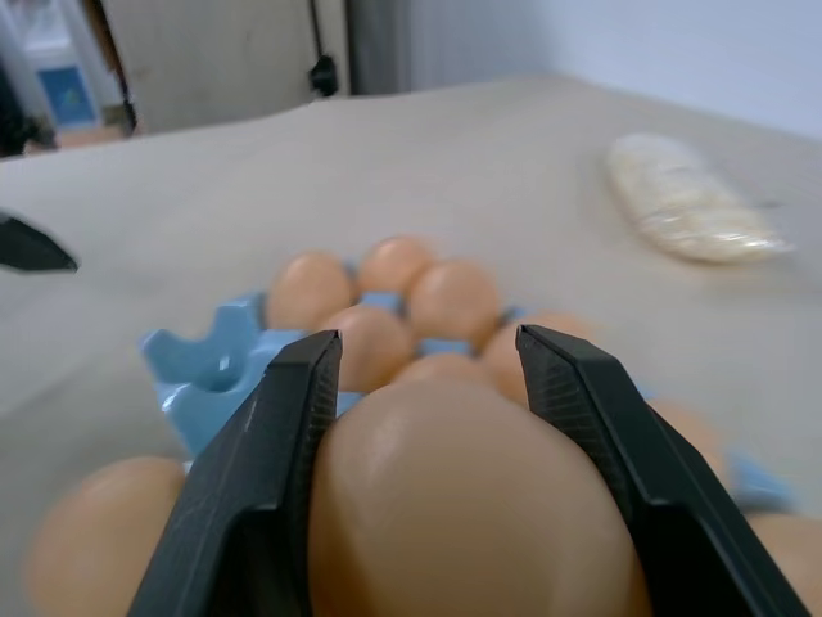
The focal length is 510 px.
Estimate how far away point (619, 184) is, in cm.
37.8
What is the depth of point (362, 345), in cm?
18.0
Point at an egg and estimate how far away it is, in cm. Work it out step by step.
Pixel: (312, 288)
Endpoints: (265, 317), (345, 267)
Apparent size = √((345 − 265)² + (317 − 267)²) = 94 px
Real size ≈ 4.2 cm
Distance = focal length × real size ÷ apparent size = 510 × 4.2 ÷ 94 = 22.8 cm
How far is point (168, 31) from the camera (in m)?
0.836
